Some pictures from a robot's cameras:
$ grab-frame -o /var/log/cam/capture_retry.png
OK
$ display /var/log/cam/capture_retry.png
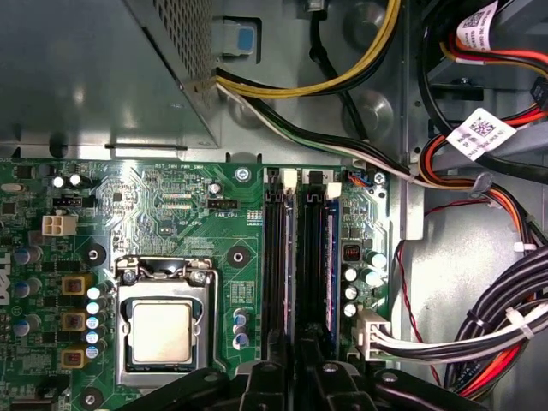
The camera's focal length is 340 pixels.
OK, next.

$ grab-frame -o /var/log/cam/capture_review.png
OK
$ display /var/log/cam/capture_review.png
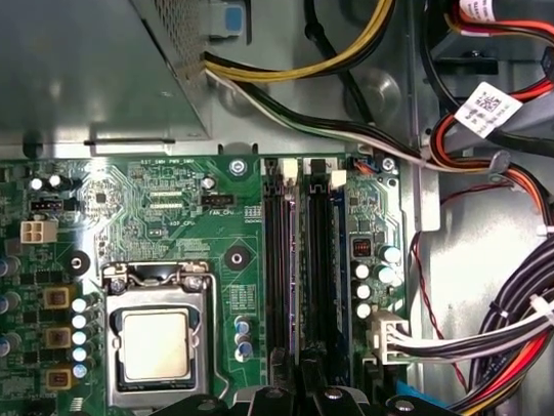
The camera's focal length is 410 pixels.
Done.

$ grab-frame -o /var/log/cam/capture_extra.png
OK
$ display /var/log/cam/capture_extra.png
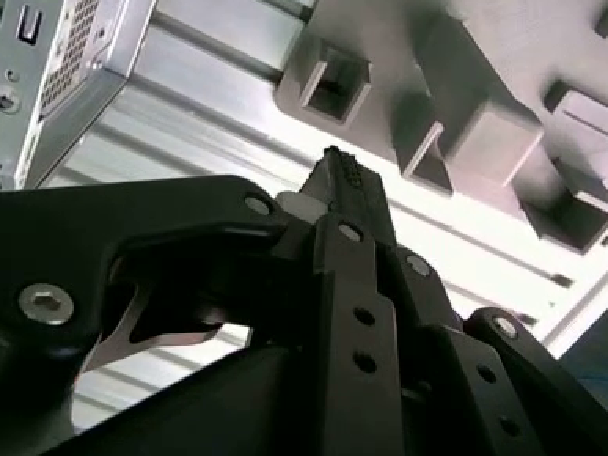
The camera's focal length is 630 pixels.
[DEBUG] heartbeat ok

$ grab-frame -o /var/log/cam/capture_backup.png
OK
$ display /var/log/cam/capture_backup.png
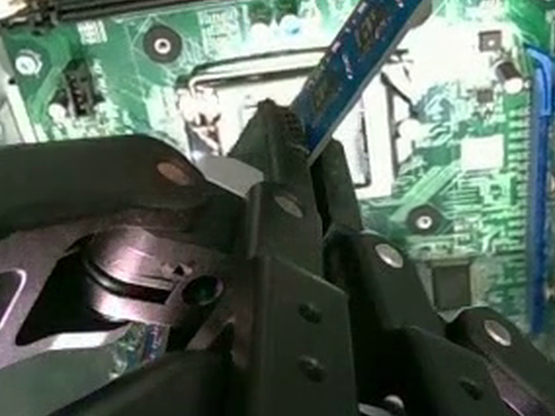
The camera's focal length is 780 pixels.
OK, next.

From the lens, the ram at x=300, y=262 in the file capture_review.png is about 18.3 cm away.
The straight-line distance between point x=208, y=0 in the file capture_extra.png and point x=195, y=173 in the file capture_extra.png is 10.8 cm.
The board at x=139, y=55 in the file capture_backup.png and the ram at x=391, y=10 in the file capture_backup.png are 10.9 cm apart.
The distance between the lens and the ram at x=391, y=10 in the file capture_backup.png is 15.1 cm.
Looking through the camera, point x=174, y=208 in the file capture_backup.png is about 11.0 cm away.
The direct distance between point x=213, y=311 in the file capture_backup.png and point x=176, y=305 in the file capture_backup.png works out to 1.2 cm.
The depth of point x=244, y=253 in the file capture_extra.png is 11.3 cm.
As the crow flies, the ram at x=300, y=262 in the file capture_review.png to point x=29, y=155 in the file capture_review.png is 14.3 cm.
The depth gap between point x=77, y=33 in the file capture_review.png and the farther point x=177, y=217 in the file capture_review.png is 11.0 cm.
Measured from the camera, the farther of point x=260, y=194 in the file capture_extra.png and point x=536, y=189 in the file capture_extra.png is point x=536, y=189 in the file capture_extra.png.
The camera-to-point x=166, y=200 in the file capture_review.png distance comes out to 19.3 cm.
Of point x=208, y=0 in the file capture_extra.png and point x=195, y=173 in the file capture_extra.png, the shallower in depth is point x=208, y=0 in the file capture_extra.png.
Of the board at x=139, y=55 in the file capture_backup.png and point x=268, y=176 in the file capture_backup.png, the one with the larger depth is the board at x=139, y=55 in the file capture_backup.png.
